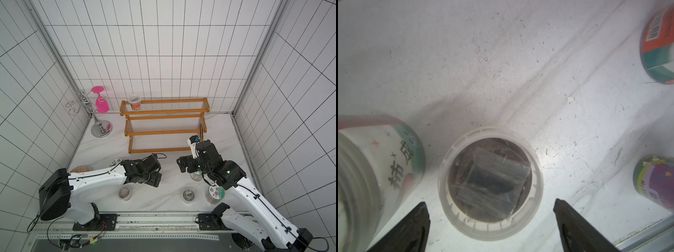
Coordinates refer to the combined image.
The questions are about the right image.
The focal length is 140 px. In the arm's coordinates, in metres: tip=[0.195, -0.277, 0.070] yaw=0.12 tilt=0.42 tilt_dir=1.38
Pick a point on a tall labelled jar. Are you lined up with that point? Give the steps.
Tall labelled jar: pixel (345, 174)
Where the gripper would land: (481, 173)
Offset right in the picture ~ -0.064 m
Offset up in the picture ~ 0.034 m
Picture right, in the arm's axes = (cos(yaw), sin(yaw)) = (cos(0.12), sin(0.12)) = (0.993, 0.120)
Picture up, in the arm's axes = (-sin(yaw), cos(yaw)) = (-0.120, 0.993)
Move = offset right * picture right + offset up * picture up = -0.064 * (0.993, 0.120) + 0.034 * (-0.120, 0.993) = (-0.068, 0.026) m
New position = tip + move = (0.195, -0.277) + (-0.068, 0.026) = (0.127, -0.251) m
Distance to move = sqrt((-0.068)**2 + 0.026**2) = 0.073 m
Lined up (within 0.02 m)? 0.073 >= 0.02, so no
